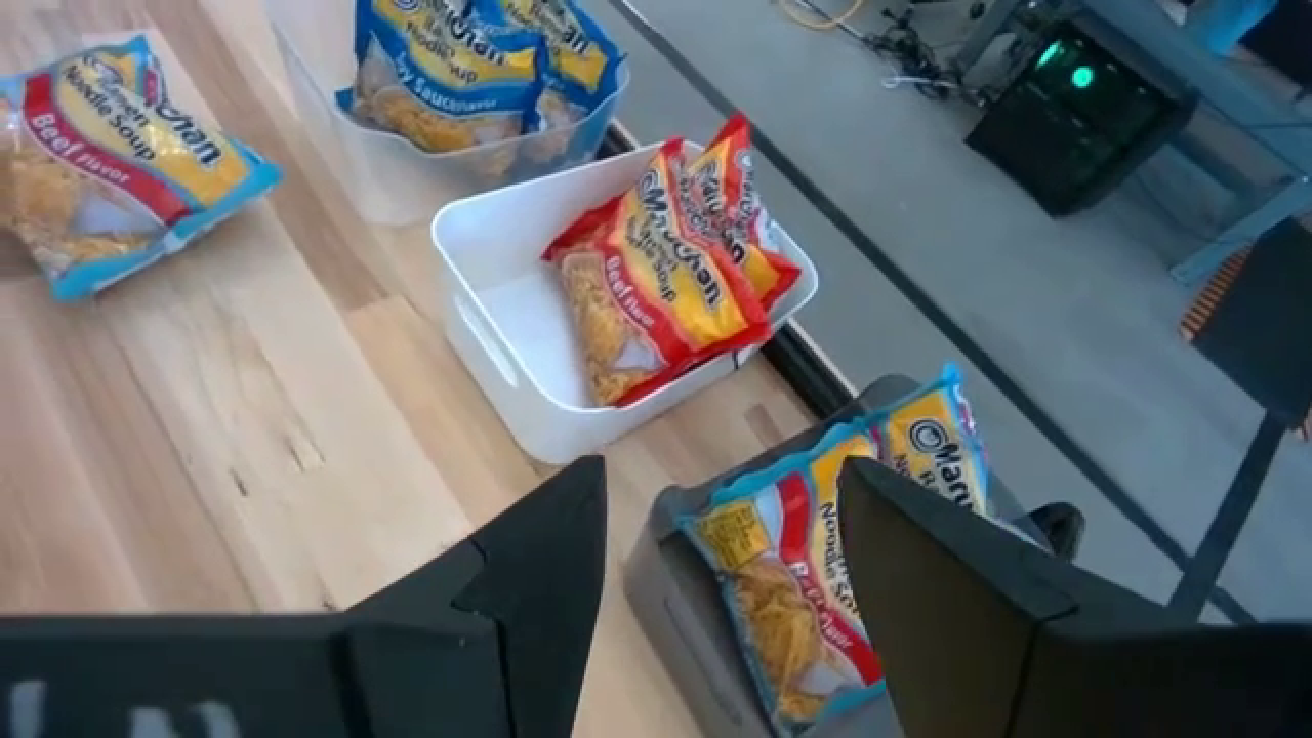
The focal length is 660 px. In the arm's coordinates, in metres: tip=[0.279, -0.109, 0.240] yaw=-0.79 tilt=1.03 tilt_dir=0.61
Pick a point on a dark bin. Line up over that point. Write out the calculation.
Dark bin: at (687, 603)
Spot straight below the gripper: (536, 730)
Offset right in the image ≈ 0.058 m
Offset up in the image ≈ 0.050 m
Image right, in the arm's axes = (cos(yaw), sin(yaw)) = (cos(-0.79), sin(-0.79)) = (0.704, -0.710)
Image up, in the arm's axes = (-sin(yaw), cos(yaw)) = (0.710, 0.704)
Move = offset right * image right + offset up * image up = 0.058 * (0.704, -0.710) + 0.050 * (0.710, 0.704) = (0.076, -0.006) m
Target = tip + move = (0.279, -0.109) + (0.076, -0.006) = (0.355, -0.115) m
Length of the move = sqrt(0.076^2 + (-0.006)^2) = 0.076 m
Lined up before moving (within 0.02 m)? 0.076 >= 0.02, so no
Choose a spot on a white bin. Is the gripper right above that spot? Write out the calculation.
White bin: at (538, 390)
Spot straight below the gripper: (536, 730)
Offset right in the image ≈ -0.026 m
Offset up in the image ≈ 0.131 m
Image right, in the arm's axes = (cos(yaw), sin(yaw)) = (cos(-0.79), sin(-0.79)) = (0.704, -0.710)
Image up, in the arm's axes = (-sin(yaw), cos(yaw)) = (0.710, 0.704)
Move = offset right * image right + offset up * image up = -0.026 * (0.704, -0.710) + 0.131 * (0.710, 0.704) = (0.075, 0.111) m
Target = tip + move = (0.279, -0.109) + (0.075, 0.111) = (0.354, 0.002) m
Length of the move = sqrt(0.075^2 + 0.111^2) = 0.134 m
Lined up (within 0.02 m)? 0.134 >= 0.02, so no
